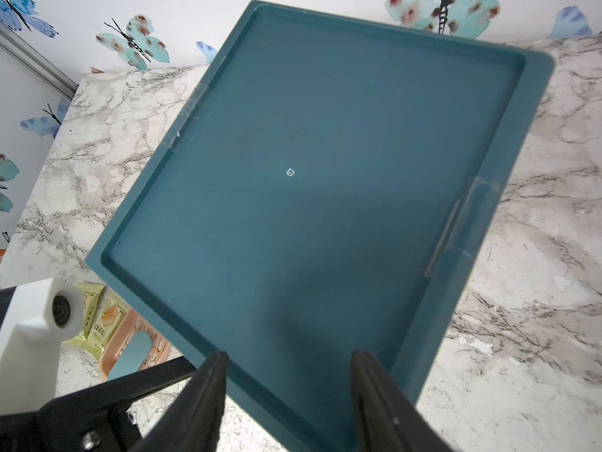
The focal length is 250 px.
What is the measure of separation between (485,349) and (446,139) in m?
0.265

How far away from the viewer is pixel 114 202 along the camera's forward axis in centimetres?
43.6

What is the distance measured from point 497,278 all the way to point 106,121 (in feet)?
2.338

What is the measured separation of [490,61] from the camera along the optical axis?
0.132 meters

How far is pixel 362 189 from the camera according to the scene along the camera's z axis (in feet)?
0.418

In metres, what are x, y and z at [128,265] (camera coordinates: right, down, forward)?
(-0.102, 0.022, 0.140)

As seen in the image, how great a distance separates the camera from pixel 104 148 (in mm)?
479

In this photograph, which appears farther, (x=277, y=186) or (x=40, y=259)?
(x=40, y=259)

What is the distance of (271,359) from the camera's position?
0.372 feet

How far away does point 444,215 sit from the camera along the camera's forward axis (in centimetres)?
11.7

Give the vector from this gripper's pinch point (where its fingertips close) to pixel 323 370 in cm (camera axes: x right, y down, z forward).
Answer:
(1.6, 0.7, 1.4)

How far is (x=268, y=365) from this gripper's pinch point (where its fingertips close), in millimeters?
21

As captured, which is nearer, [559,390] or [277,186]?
[277,186]

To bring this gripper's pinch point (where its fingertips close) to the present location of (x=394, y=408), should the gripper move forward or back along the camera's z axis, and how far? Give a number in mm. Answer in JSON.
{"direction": "back", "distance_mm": 24}

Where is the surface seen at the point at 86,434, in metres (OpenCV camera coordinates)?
(-0.092, 0.082, 0.101)

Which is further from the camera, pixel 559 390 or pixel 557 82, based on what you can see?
pixel 557 82

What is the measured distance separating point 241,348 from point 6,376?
110 mm

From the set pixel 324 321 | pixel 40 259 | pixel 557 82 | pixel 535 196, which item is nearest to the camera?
pixel 324 321

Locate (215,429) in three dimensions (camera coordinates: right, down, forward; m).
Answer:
(-0.029, 0.063, 0.083)

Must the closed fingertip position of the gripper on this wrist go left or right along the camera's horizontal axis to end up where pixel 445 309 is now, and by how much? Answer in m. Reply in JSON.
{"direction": "right", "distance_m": 0.065}

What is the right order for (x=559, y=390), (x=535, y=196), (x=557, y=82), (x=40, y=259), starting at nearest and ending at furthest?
(x=559, y=390) → (x=535, y=196) → (x=557, y=82) → (x=40, y=259)

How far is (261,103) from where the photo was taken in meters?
0.154

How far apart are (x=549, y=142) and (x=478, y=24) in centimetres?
18.3

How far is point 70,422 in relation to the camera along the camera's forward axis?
10.0cm

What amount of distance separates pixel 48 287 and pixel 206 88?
14.1 centimetres

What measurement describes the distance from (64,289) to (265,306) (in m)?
0.120

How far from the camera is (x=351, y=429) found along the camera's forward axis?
0.101m
